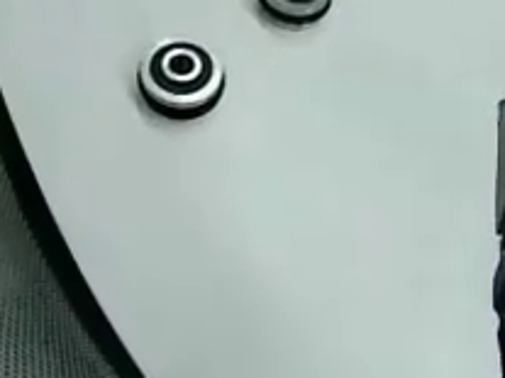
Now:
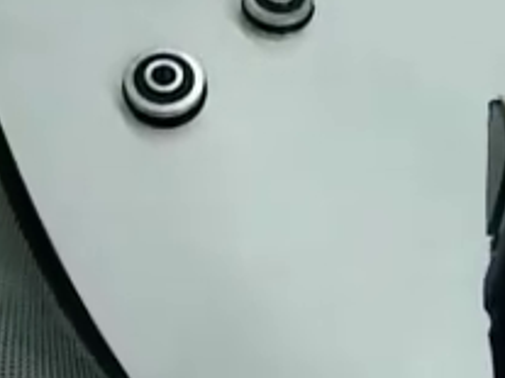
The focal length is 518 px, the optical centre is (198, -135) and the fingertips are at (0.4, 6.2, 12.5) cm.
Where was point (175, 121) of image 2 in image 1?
[192, 112]
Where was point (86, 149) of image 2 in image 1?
[99, 141]
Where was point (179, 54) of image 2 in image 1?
[197, 44]
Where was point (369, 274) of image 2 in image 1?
[387, 270]
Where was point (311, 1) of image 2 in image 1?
out of view
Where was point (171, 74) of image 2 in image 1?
[189, 64]
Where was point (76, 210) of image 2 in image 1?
[87, 203]
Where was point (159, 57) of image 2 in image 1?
[177, 46]
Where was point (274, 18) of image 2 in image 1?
[292, 8]
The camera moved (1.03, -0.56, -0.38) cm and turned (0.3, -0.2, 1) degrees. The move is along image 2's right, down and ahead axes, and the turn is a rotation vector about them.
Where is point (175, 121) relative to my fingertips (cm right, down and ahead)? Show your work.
In image 1: (192, 112)
Lens distortion: too large to triangulate
Depth by eye ~ 23.3 cm
Right of the camera ~ -1.1 cm
Down from the camera ~ 12.6 cm
From the fingertips = (right, down, depth) - fingertips = (-1.1, 12.6, 23.3) - (0.4, 6.2, 12.5) = (-1.5, 6.4, 10.8) cm
Is that point where the fingertips would close? no
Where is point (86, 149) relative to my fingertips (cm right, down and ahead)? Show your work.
In image 1: (99, 141)
Lens distortion: too large to triangulate
Depth by eye ~ 22.1 cm
Right of the camera ~ -5.5 cm
Down from the camera ~ 13.9 cm
From the fingertips = (right, down, depth) - fingertips = (-5.5, 13.9, 22.1) - (0.4, 6.2, 12.5) = (-5.9, 7.7, 9.6) cm
Is that point where the fingertips would close? no
